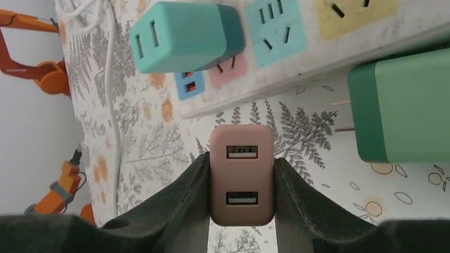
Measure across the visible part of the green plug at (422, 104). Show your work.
True size ≈ 3.9 cm
Opposite edges: (416, 54), (429, 162)
Size in the image = √((429 − 416)² + (162 − 54)²) = 109 px
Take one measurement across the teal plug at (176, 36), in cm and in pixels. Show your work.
True size ≈ 5.9 cm
Opposite edges: (129, 38), (244, 35)
Size in the image = √((244 − 129)² + (38 − 35)²) = 115 px
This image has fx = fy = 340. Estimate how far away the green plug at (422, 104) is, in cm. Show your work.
Distance from the camera = focal length × true size ÷ size in the image = 340 × 3.9 ÷ 109 = 12.2 cm
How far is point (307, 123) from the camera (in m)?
0.193
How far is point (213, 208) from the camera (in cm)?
8.8
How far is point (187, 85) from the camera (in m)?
0.230
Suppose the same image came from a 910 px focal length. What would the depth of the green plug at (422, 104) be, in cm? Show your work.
Distance from the camera = focal length × true size ÷ size in the image = 910 × 3.9 ÷ 109 = 32.6 cm
